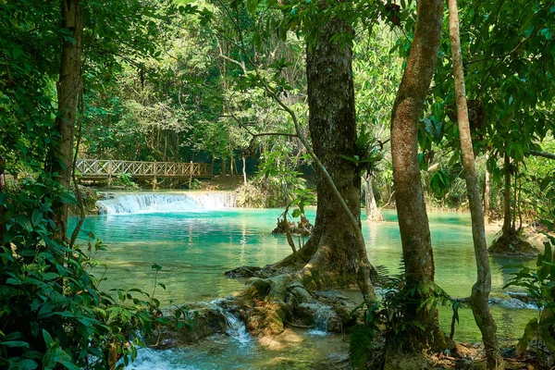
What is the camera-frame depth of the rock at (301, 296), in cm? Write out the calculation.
Opposite edges: (286, 296), (313, 296)
Physical size parallel to the image plane: about 28.8 cm
Apparent size = 313 - 286 = 27 px
Focal length: about 510 px
Depth = focal length * physical size / apparent size = 510 * 28.8 / 27 = 544.0 cm
